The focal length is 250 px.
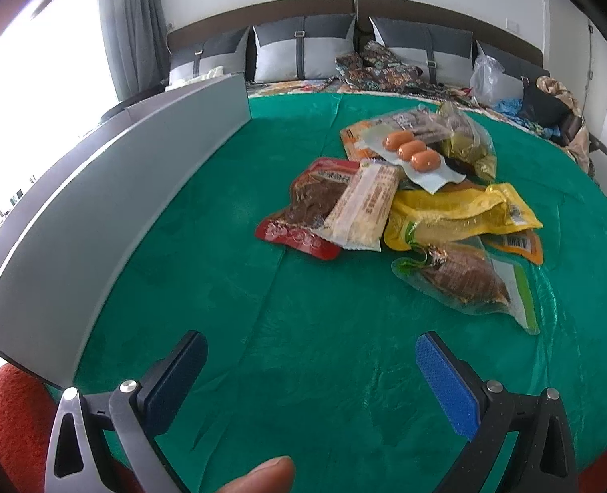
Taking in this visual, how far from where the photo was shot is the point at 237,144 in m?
0.333

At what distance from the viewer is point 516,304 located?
123 millimetres

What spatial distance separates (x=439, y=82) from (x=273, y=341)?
1320mm

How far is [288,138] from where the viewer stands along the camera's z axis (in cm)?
32.6

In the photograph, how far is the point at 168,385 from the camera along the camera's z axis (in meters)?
0.070

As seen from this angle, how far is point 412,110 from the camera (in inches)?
10.42

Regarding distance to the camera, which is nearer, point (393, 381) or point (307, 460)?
point (307, 460)

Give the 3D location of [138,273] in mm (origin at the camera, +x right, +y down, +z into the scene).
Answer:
(-145, 22, 181)

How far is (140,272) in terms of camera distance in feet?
0.599

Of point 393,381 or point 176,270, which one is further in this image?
point 176,270

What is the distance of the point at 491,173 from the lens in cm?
20.8

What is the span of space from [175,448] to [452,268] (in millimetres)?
196

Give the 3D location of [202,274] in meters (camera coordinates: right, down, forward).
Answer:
(-0.076, 0.020, 0.175)

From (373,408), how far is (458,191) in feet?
0.608

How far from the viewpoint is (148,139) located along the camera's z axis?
19.6cm

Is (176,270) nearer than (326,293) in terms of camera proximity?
No

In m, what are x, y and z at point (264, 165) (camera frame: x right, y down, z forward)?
(-0.046, -0.096, 0.278)

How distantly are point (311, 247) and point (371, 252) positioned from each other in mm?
44

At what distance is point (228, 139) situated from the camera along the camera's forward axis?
14.03 inches

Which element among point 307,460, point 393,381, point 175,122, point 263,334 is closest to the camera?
point 307,460

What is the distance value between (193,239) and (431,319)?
7.73 inches

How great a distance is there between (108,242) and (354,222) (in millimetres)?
206

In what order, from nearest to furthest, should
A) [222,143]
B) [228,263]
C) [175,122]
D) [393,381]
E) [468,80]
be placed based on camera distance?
[393,381], [228,263], [175,122], [222,143], [468,80]
